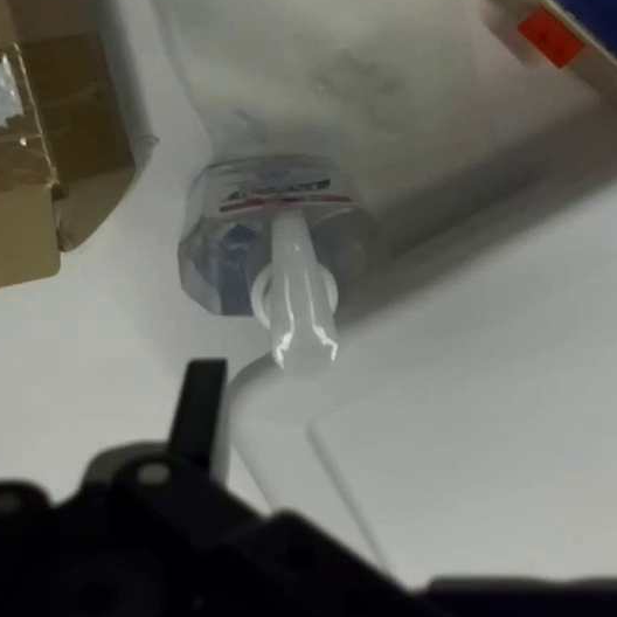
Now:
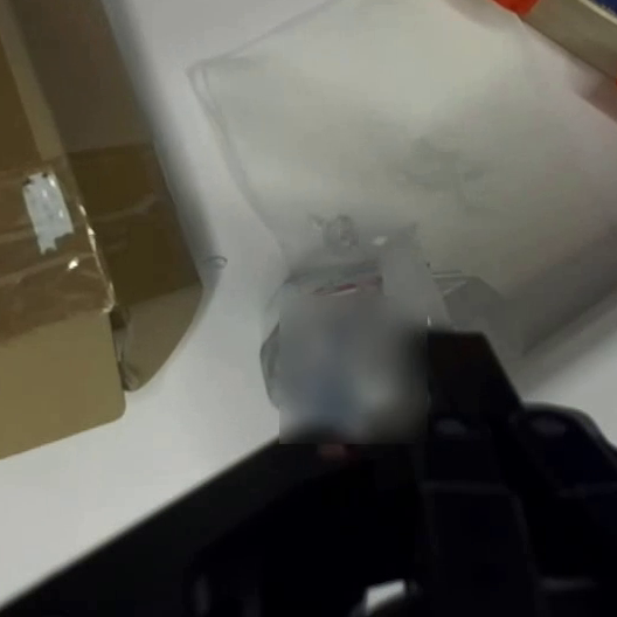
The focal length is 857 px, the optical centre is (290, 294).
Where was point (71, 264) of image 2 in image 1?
[20, 142]
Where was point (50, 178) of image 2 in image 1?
[4, 64]
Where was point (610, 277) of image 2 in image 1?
[488, 193]
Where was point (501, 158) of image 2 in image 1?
[411, 77]
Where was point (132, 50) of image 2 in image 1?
out of view
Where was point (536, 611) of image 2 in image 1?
on the gripper
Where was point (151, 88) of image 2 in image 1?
out of view
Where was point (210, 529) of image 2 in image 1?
on the gripper
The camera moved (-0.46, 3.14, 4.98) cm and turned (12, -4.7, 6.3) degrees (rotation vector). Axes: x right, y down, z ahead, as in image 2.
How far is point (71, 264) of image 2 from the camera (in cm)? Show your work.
Match in image 1: (20, 142)
Lens distortion: small
With the camera's turn undone = (20, 142) rotated by (-12, 4.7, -6.3) degrees = (93, 350)
Shift in y = 350 − 264 = 86 px
Pixels from centre = 350 − 294 = 56 px
Depth = (focal length × move down − pixels from centre × move ahead) / shift = (857 × 3.14 − 56 × 4.98) / 86 = (2690.98 − 278.88) / 86 = 2412.1 / 86 = 28.0 cm
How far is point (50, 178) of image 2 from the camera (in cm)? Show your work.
Match in image 1: (4, 64)
Lens distortion: small
With the camera's turn undone = (4, 64) rotated by (-12, 4.7, -6.3) degrees = (75, 279)
Shift in y = 279 − 178 = 101 px
Pixels from centre = 279 − 294 = -15 px
Depth = (focal length × move down − pixels from centre × move ahead) / shift = (857 × 3.14 − (-15) × 4.98) / 101 = (2690.98 − (-74.7)) / 101 = 2765.68 / 101 = 27.4 cm
